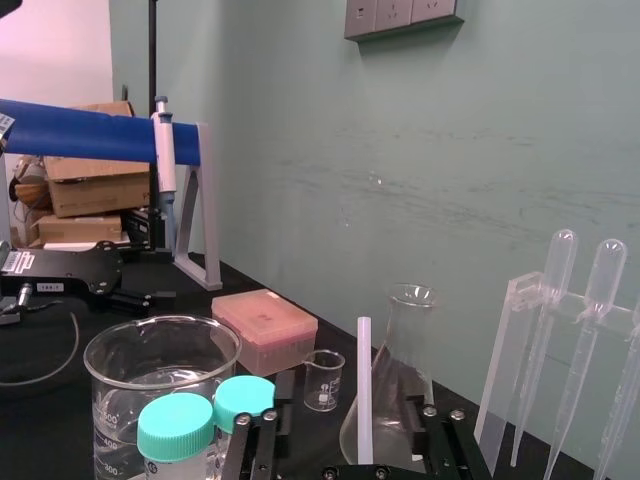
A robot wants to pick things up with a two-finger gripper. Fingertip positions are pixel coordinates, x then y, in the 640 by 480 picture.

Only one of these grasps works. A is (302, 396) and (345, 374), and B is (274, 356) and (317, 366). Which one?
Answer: A

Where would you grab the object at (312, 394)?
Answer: [[292, 379], [351, 386]]

